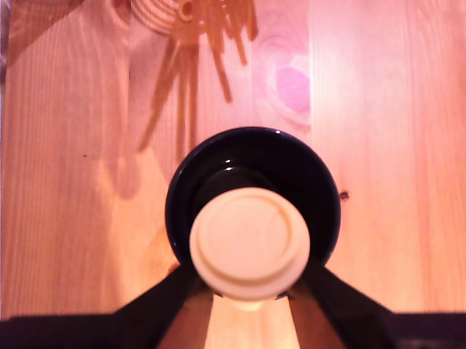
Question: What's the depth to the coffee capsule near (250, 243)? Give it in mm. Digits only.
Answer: 93

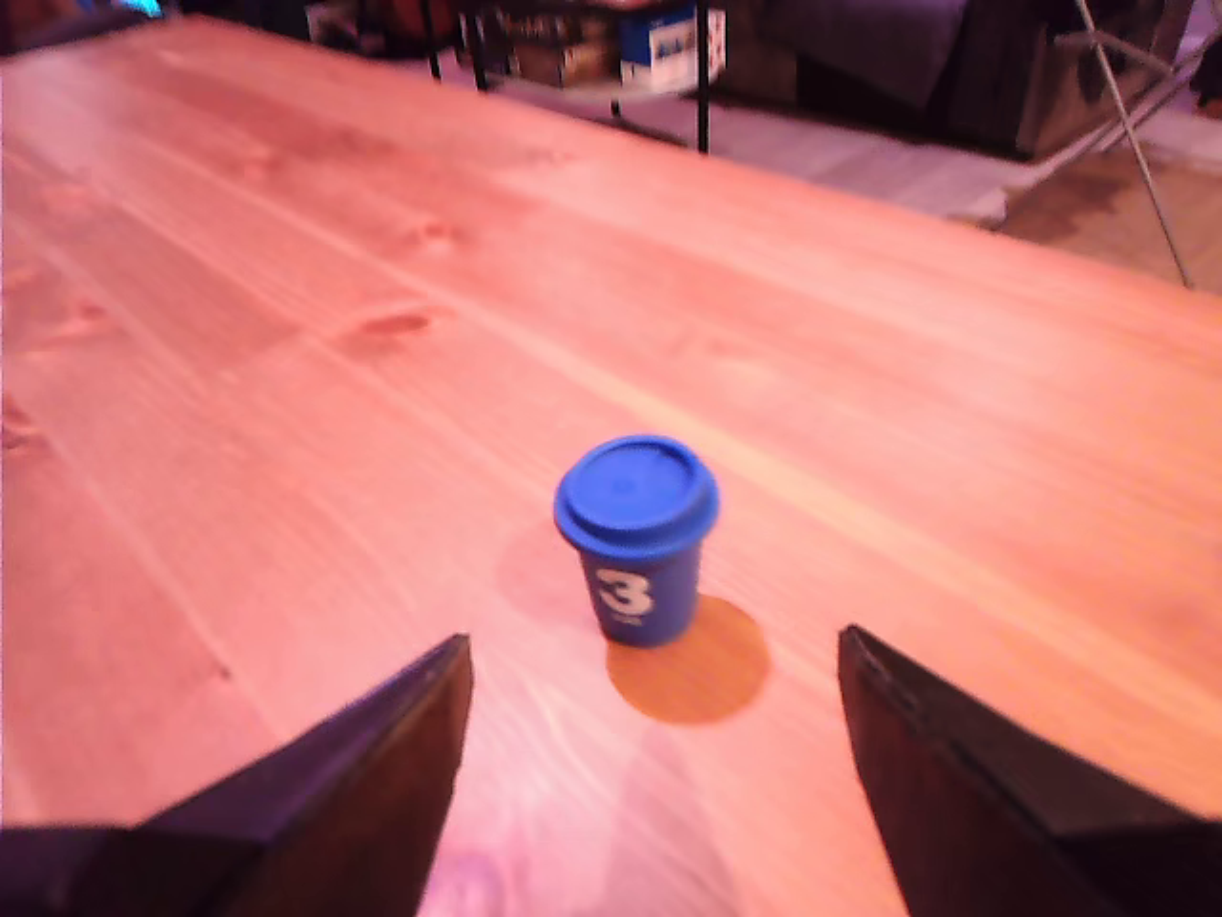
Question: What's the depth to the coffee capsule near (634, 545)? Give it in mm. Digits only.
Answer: 177

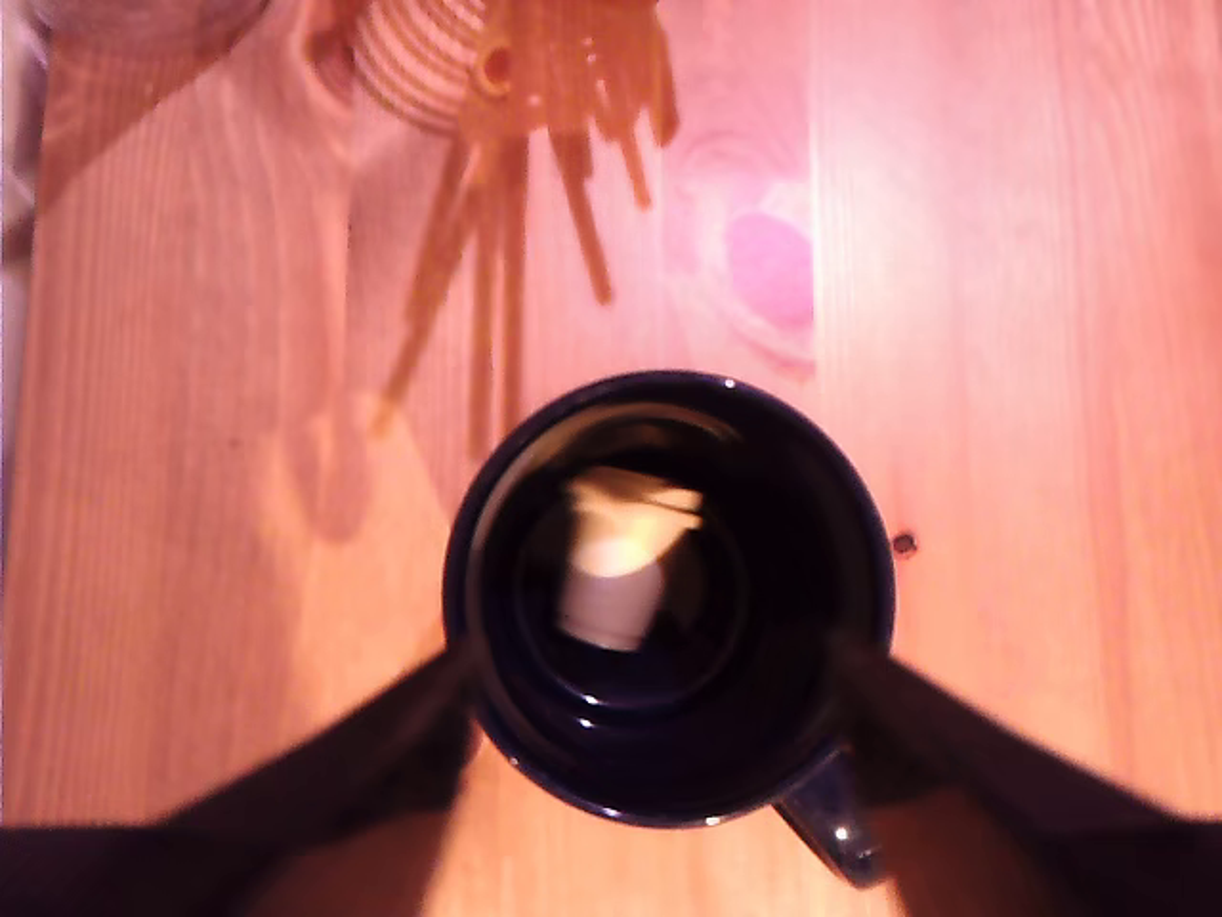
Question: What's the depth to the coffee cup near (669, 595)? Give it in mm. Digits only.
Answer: 220

